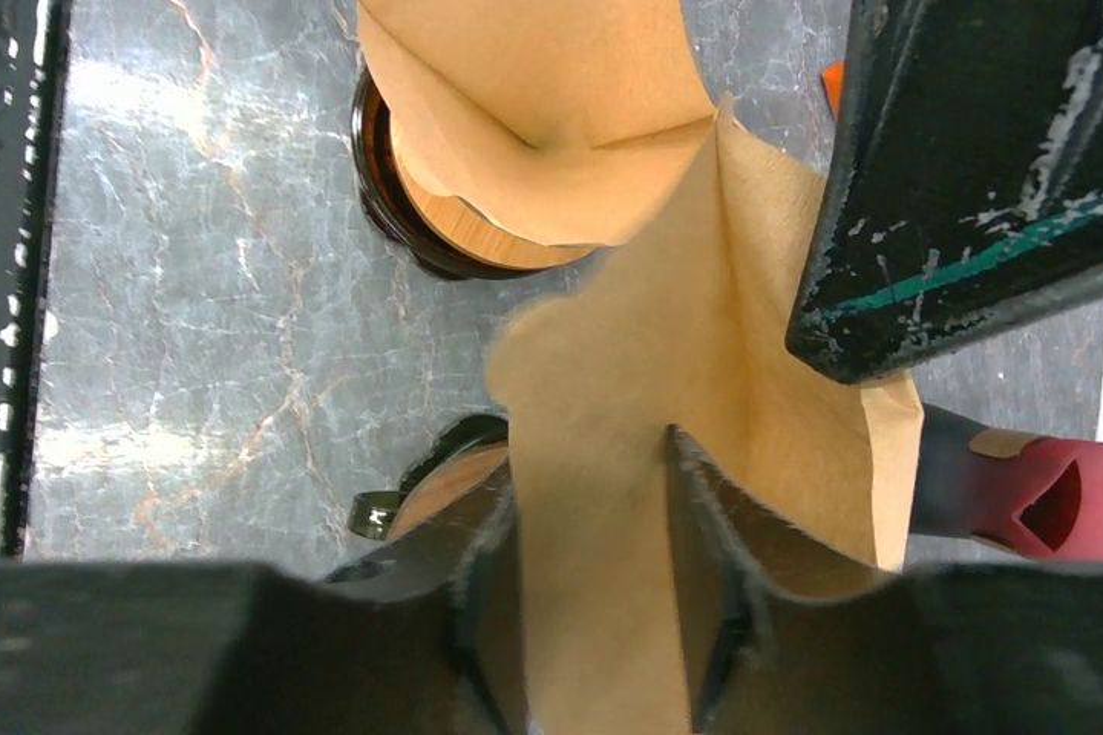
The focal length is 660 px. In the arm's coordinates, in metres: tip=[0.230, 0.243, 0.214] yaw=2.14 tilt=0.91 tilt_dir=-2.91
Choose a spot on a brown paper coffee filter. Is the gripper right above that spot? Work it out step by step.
Brown paper coffee filter: pixel (543, 91)
Spot straight below the gripper: (448, 385)
Offset right in the picture ~ 0.012 m
Offset up in the picture ~ 0.109 m
Picture right, in the arm's axes = (cos(yaw), sin(yaw)) = (cos(2.14), sin(2.14)) = (-0.539, 0.842)
Picture up, in the arm's axes = (-sin(yaw), cos(yaw)) = (-0.842, -0.539)
Move = offset right * picture right + offset up * picture up = 0.012 * (-0.539, 0.842) + 0.109 * (-0.842, -0.539) = (-0.098, -0.049) m
New position = tip + move = (0.230, 0.243) + (-0.098, -0.049) = (0.132, 0.194) m
Length of the move = sqrt((-0.098)**2 + (-0.049)**2) = 0.110 m
Lined up (within 0.02 m)? 0.110 >= 0.02, so no
